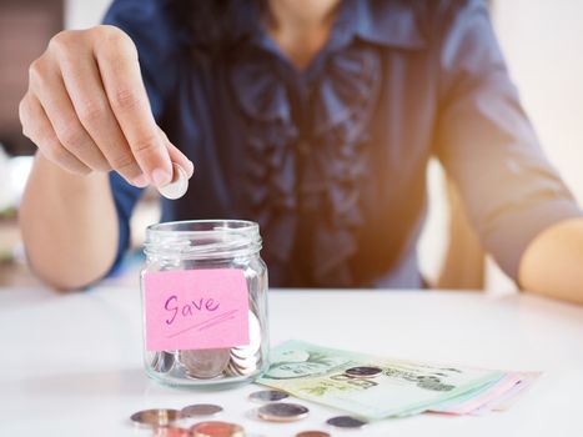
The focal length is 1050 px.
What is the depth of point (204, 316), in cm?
57.9
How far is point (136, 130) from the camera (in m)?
0.605
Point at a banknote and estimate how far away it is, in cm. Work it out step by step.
Location: (377, 391)
Endpoints: (265, 373), (502, 378)
Size in pixels = √((502 - 265)² + (378 - 373)²) = 237 px
Actual size ≈ 13.4 cm
Distance from the camera = focal length × actual size / size in pixels = 1050 × 13.4 / 237 = 59.4 cm
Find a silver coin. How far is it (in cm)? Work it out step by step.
Location: (205, 362)
Endpoints: (180, 362), (227, 361)
Size in pixels = √((227 - 180)² + (362 - 361)²) = 47 px
Actual size ≈ 2.7 cm
Distance from the camera = focal length × actual size / size in pixels = 1050 × 2.7 / 47 = 60.3 cm
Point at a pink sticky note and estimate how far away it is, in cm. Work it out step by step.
Location: (196, 309)
Endpoints: (145, 311), (247, 306)
Size in pixels = √((247 - 145)² + (311 - 306)²) = 102 px
Actual size ≈ 5.7 cm
Distance from the camera = focal length × actual size / size in pixels = 1050 × 5.7 / 102 = 58.7 cm
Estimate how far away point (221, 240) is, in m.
0.618
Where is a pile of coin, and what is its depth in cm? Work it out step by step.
Location: (214, 358)
Endpoints: (152, 370), (262, 348)
Size in pixels = √((262 - 152)² + (370 - 348)²) = 112 px
Actual size ≈ 6.3 cm
Distance from the camera = focal length × actual size / size in pixels = 1050 × 6.3 / 112 = 59.1 cm
